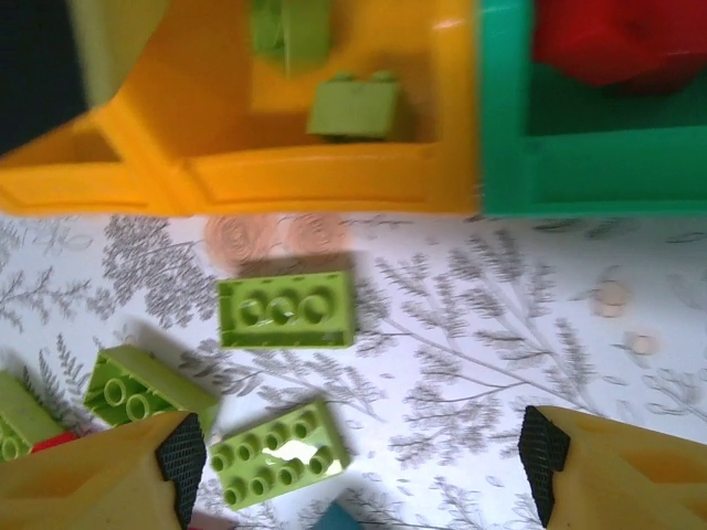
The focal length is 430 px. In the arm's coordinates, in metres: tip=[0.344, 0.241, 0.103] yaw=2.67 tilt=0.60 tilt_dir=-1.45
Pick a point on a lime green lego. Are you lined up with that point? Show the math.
Lime green lego: at (285, 455)
Where the gripper would land if it went straight down: (437, 360)
Offset right in the picture ~ -0.068 m
Offset up in the picture ~ -0.043 m
Picture right, in the arm's axes = (cos(yaw), sin(yaw)) = (cos(2.67), sin(2.67)) = (-0.891, 0.454)
Picture up, in the arm's axes = (-sin(yaw), cos(yaw)) = (-0.454, -0.891)
Move = offset right * picture right + offset up * picture up = -0.068 * (-0.891, 0.454) + (-0.043) * (-0.454, -0.891) = (0.080, 0.007) m
Goal = tip + move = (0.344, 0.241) + (0.080, 0.007) = (0.424, 0.248) m
Length of the move = sqrt(0.080**2 + 0.007**2) = 0.080 m
Lined up (within 0.02 m)? 0.080 >= 0.02, so no
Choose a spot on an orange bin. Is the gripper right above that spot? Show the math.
Orange bin: at (202, 131)
Where the gripper would land if it went straight down: (437, 360)
Offset right in the picture ~ -0.086 m
Offset up in the picture ~ 0.095 m
Picture right, in the arm's axes = (cos(yaw), sin(yaw)) = (cos(2.67), sin(2.67)) = (-0.891, 0.454)
Picture up, in the arm's axes = (-sin(yaw), cos(yaw)) = (-0.454, -0.891)
Move = offset right * picture right + offset up * picture up = -0.086 * (-0.891, 0.454) + 0.095 * (-0.454, -0.891) = (0.033, -0.124) m
Goal = tip + move = (0.344, 0.241) + (0.033, -0.124) = (0.377, 0.117) m
Length of the move = sqrt(0.033**2 + (-0.124)**2) = 0.128 m
Lined up (within 0.02 m)? 0.128 >= 0.02, so no
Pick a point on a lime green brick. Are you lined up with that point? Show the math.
Lime green brick: at (134, 387)
Where the gripper would land if it went straight down: (437, 360)
Offset right in the picture ~ -0.147 m
Offset up in the picture ~ -0.017 m
Picture right, in the arm's axes = (cos(yaw), sin(yaw)) = (cos(2.67), sin(2.67)) = (-0.891, 0.454)
Picture up, in the arm's axes = (-sin(yaw), cos(yaw)) = (-0.454, -0.891)
Move = offset right * picture right + offset up * picture up = -0.147 * (-0.891, 0.454) + (-0.017) * (-0.454, -0.891) = (0.139, -0.052) m
Goal = tip + move = (0.344, 0.241) + (0.139, -0.052) = (0.483, 0.189) m
Length of the move = sqrt(0.139**2 + (-0.052)**2) = 0.148 m
Lined up (within 0.02 m)? 0.148 >= 0.02, so no
